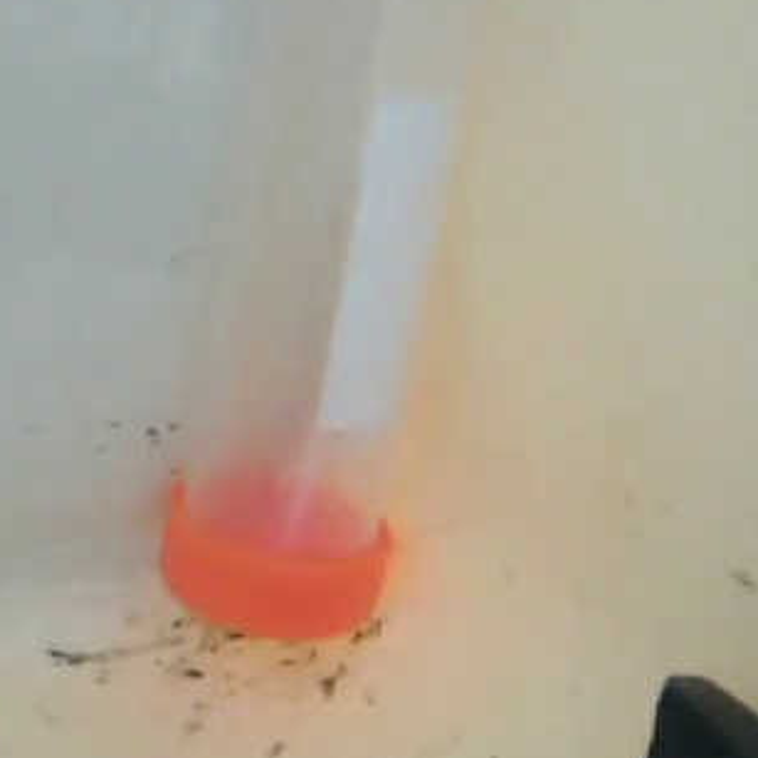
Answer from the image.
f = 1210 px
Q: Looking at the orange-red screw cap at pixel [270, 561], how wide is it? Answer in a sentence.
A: Width-wise, the orange-red screw cap at pixel [270, 561] comes in at 1.1 in.
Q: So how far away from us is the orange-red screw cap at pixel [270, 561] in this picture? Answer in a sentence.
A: The orange-red screw cap at pixel [270, 561] appears at a camera distance of 7.7 in.
